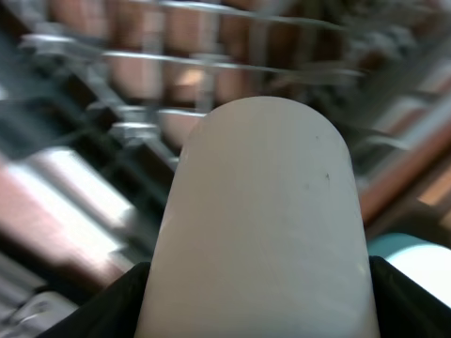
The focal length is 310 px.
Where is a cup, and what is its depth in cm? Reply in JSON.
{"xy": [263, 216], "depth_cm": 7.4}
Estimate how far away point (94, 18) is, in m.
0.21
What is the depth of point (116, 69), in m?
0.22
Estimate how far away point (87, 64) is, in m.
0.21
